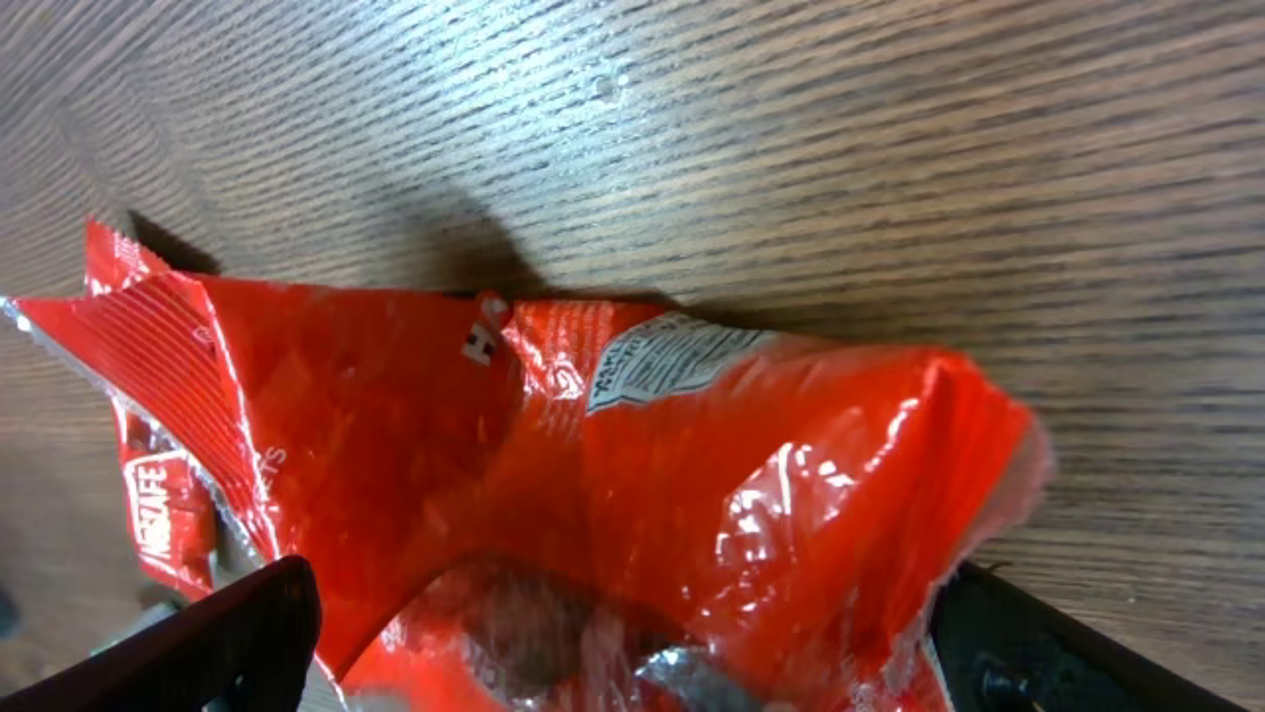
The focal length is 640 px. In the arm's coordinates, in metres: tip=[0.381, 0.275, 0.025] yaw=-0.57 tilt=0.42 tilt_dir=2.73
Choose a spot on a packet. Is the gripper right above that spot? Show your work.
Packet: pixel (629, 507)
Spot straight below the gripper: (625, 589)
Gap right in the picture ≈ -0.002 m
Gap up in the picture ≈ 0.012 m
Picture right, in the arm's axes = (cos(yaw), sin(yaw)) = (cos(-0.57), sin(-0.57)) = (0.842, -0.540)
Picture up, in the arm's axes = (-sin(yaw), cos(yaw)) = (0.540, 0.842)
Move = gap right * picture right + gap up * picture up = -0.002 * (0.842, -0.540) + 0.012 * (0.540, 0.842) = (0.005, 0.011) m
Target = tip + move = (0.381, 0.275) + (0.005, 0.011) = (0.386, 0.286) m
Length of the move = sqrt(0.005^2 + 0.011^2) = 0.012 m
Lined up (within 0.02 m)? 0.012 < 0.02, so yes
